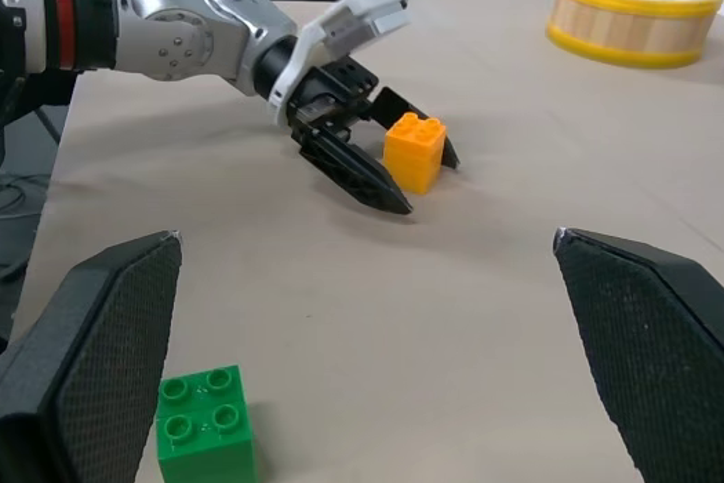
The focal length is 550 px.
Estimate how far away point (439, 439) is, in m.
0.215
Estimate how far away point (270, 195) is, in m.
0.351
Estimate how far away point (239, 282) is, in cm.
28.6
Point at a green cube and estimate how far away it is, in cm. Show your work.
Position in the image: (207, 434)
Edge pixels: (156, 449), (251, 430)
Span in pixels = √((251 − 156)² + (449 − 430)²) = 97 px
Real span ≈ 3.0 cm
Depth = focal length × real span / span in pixels = 550 × 3.0 / 97 = 17.0 cm
